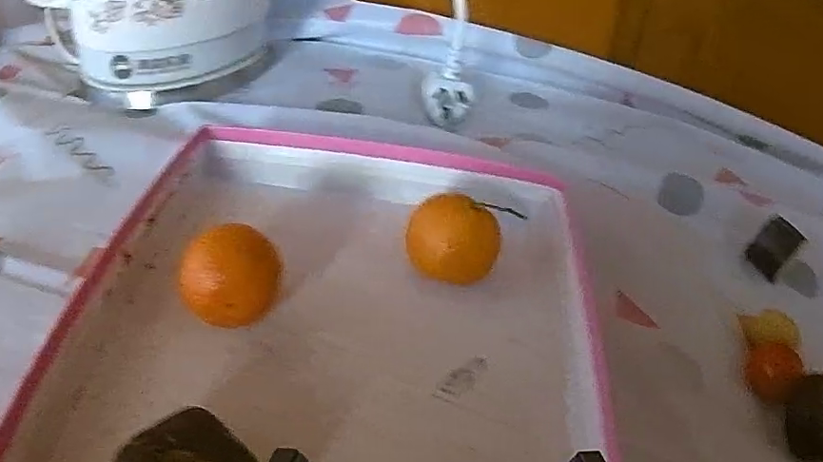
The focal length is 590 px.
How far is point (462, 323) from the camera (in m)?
0.240
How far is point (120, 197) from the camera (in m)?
0.269
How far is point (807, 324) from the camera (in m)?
0.295
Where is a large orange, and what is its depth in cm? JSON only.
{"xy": [230, 268], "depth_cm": 19.8}
